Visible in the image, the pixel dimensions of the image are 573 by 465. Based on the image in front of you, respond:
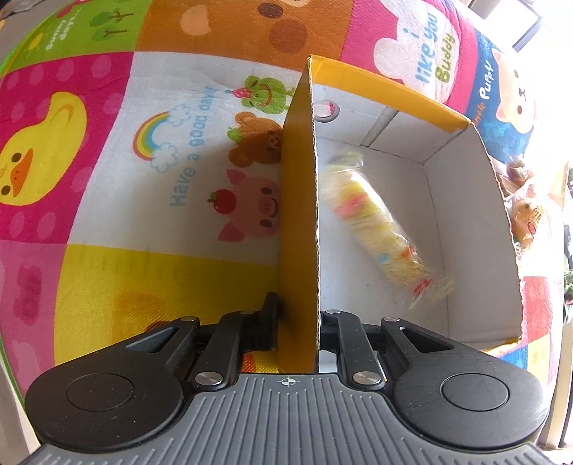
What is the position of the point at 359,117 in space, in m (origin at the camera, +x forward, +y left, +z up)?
(0.194, -0.057, 0.093)

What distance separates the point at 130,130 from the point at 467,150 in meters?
0.28

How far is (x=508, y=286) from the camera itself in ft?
0.44

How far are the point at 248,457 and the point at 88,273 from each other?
162 millimetres

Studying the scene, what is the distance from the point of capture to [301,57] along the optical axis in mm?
220

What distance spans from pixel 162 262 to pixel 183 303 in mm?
29

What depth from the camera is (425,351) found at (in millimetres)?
73

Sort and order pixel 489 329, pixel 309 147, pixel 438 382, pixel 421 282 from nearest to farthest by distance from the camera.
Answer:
pixel 438 382 → pixel 309 147 → pixel 489 329 → pixel 421 282

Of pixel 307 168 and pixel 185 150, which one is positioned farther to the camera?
pixel 185 150

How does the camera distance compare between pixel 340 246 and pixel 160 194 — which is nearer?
pixel 160 194

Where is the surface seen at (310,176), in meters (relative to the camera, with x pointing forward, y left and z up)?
(0.116, -0.010, 0.025)

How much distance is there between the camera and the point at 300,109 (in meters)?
0.15

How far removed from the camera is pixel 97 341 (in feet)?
0.41

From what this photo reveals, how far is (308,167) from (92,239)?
150 millimetres

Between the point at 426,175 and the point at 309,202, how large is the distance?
170mm

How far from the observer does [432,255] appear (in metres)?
0.20

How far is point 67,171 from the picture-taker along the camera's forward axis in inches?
6.31

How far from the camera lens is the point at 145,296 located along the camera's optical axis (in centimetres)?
14.5

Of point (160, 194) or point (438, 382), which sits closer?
point (438, 382)

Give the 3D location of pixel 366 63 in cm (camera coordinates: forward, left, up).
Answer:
(23.5, -8.5, 18.4)

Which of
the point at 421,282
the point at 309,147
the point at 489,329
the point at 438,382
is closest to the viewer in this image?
the point at 438,382

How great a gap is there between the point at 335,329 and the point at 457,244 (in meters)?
0.16

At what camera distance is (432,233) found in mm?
211
